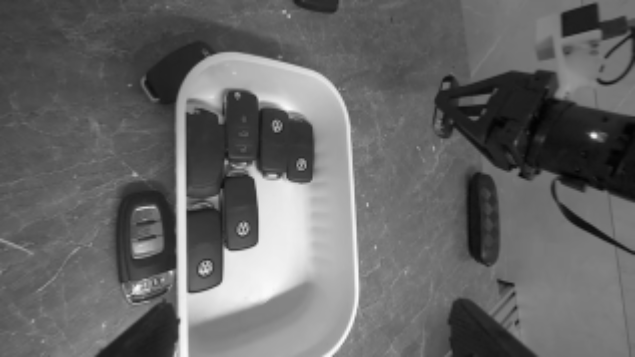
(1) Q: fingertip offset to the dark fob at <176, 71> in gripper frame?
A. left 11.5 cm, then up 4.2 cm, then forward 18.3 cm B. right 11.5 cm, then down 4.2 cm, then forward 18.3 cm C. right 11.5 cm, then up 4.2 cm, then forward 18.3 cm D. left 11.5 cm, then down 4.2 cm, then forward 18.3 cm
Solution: A
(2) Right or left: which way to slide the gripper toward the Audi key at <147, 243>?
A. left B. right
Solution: A
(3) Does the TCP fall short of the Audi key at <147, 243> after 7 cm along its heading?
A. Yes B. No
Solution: A
